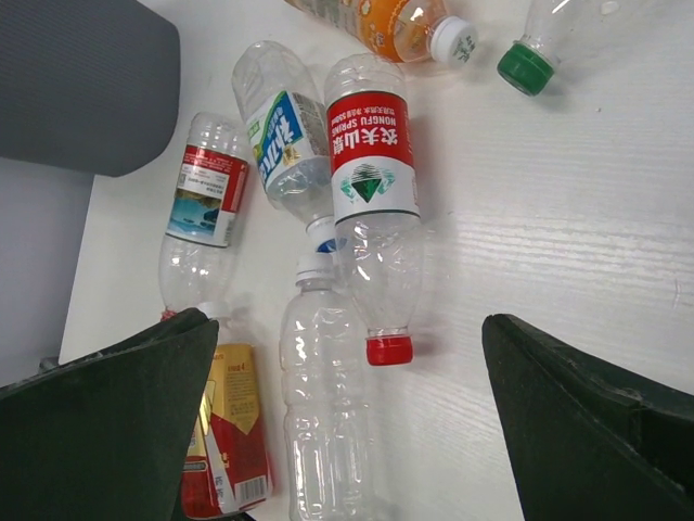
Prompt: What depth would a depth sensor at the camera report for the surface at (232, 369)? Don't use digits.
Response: forty-one centimetres

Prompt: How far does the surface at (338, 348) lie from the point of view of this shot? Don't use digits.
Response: thirty-six centimetres

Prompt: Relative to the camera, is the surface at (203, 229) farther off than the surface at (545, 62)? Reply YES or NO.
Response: YES

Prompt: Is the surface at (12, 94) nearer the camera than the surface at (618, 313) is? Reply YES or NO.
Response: NO

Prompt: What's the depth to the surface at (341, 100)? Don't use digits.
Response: thirty-four centimetres

